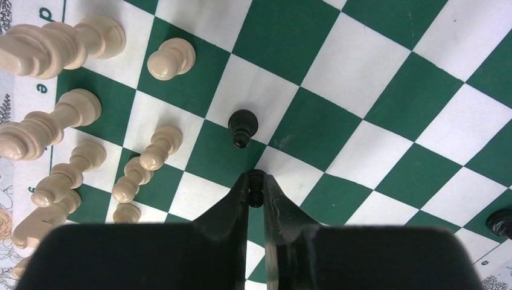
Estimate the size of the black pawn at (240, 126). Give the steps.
Physical size ≈ 1.6 cm
Endpoints: (228, 119), (253, 135)
Size in pixels = √((253 − 228)² + (135 − 119)²) = 30 px
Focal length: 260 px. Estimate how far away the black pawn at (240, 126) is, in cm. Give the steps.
Depth = focal length × physical size / size in pixels = 260 × 1.6 / 30 = 13.9 cm
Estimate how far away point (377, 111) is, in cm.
13.5
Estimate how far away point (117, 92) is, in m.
0.132
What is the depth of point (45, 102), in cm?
13.5
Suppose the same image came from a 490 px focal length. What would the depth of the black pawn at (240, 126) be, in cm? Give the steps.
Depth = focal length × physical size / size in pixels = 490 × 1.6 / 30 = 26.1 cm
